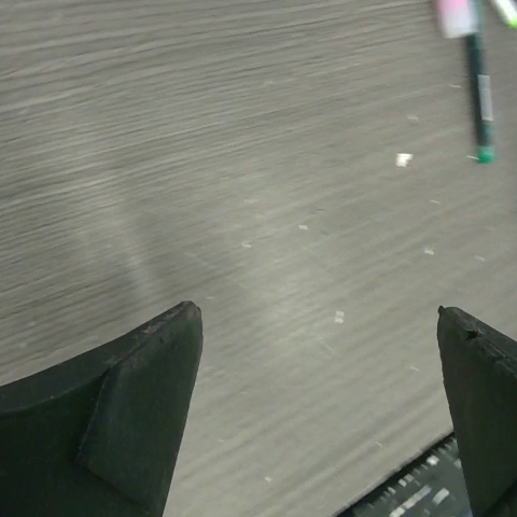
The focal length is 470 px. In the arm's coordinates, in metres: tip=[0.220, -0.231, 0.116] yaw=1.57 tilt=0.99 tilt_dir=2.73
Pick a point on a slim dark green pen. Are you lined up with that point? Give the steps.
Slim dark green pen: at (483, 117)
Spot straight below the gripper: (216, 296)
Error right in the image ~ 0.181 m
Error up in the image ~ 0.116 m
Image right, in the arm's axes = (cos(yaw), sin(yaw)) = (cos(1.57), sin(1.57)) = (0.001, 1.000)
Image up, in the arm's axes = (-sin(yaw), cos(yaw)) = (-1.000, 0.001)
Move = error right * image right + error up * image up = 0.181 * (0.001, 1.000) + 0.116 * (-1.000, 0.001) = (-0.116, 0.181) m
Goal = tip + move = (0.220, -0.231) + (-0.116, 0.181) = (0.104, -0.050) m
Distance to move = sqrt((-0.116)**2 + 0.181**2) = 0.215 m
Lined up (within 0.02 m)? 0.215 >= 0.02, so no
